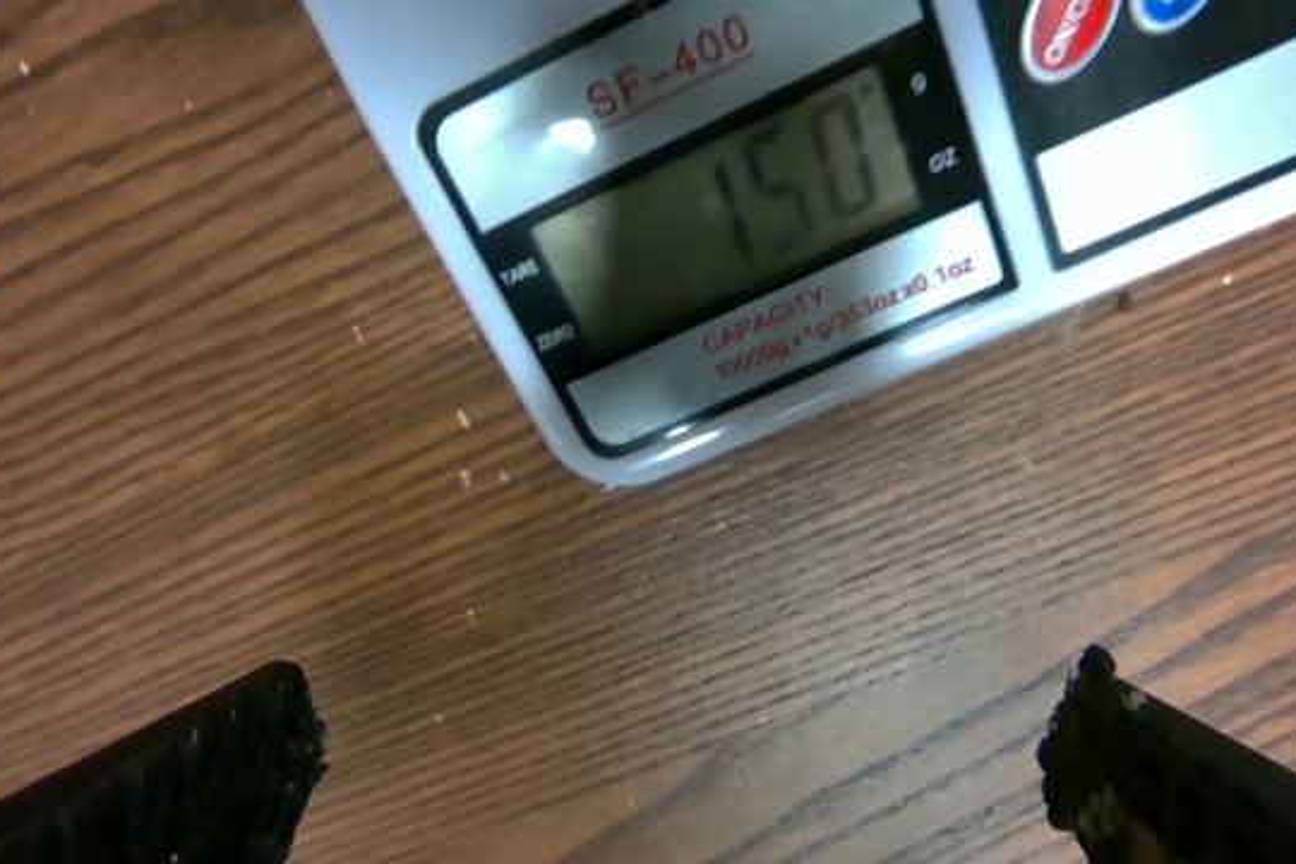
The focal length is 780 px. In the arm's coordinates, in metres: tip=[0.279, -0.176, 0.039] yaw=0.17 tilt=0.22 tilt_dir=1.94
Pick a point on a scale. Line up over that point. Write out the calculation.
Scale: at (757, 195)
Spot straight below the gripper: (707, 554)
Error right in the image ≈ 0.007 m
Error up in the image ≈ 0.062 m
Image right, in the arm's axes = (cos(yaw), sin(yaw)) = (cos(0.17), sin(0.17)) = (0.986, 0.169)
Image up, in the arm's axes = (-sin(yaw), cos(yaw)) = (-0.169, 0.986)
Move = error right × image right + error up × image up = 0.007 × (0.986, 0.169) + 0.062 × (-0.169, 0.986) = (-0.004, 0.062) m
Goal = tip + move = (0.279, -0.176) + (-0.004, 0.062) = (0.275, -0.114) m
Length of the move = √((-0.004)² + 0.062²) = 0.062 m
Lined up before the move (within 0.02 m)? 0.062 ≥ 0.02, so no
